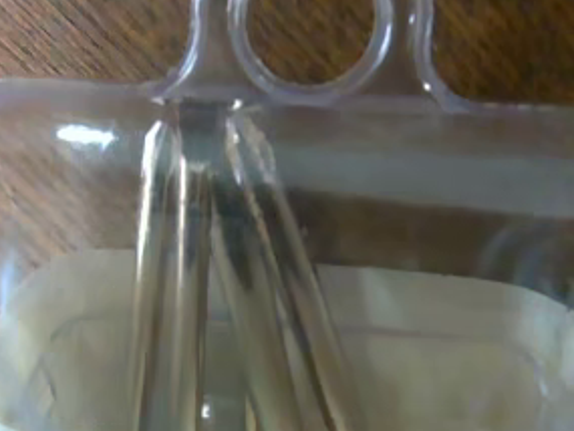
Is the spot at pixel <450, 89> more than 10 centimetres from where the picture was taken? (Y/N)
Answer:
N
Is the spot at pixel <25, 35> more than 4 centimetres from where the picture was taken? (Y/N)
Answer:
Y
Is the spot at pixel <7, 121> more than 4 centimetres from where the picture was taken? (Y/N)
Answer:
Y
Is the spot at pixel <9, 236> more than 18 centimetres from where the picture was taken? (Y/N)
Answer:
N
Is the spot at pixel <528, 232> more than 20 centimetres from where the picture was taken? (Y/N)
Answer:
N
